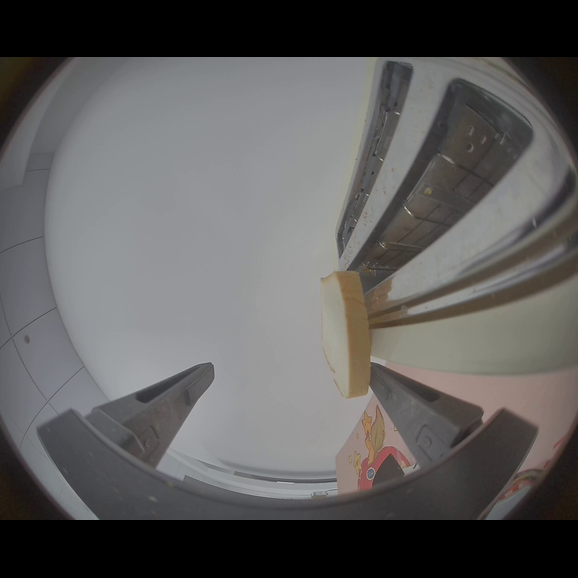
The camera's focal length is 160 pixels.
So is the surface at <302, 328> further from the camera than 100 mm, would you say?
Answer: Yes
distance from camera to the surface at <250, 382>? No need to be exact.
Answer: 334 mm
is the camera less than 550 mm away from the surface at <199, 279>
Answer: Yes
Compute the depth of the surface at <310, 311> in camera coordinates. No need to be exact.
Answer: 260 mm
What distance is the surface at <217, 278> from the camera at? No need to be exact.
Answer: 254 mm
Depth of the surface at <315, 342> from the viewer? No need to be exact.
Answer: 280 mm
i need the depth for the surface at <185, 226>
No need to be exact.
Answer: 228 mm
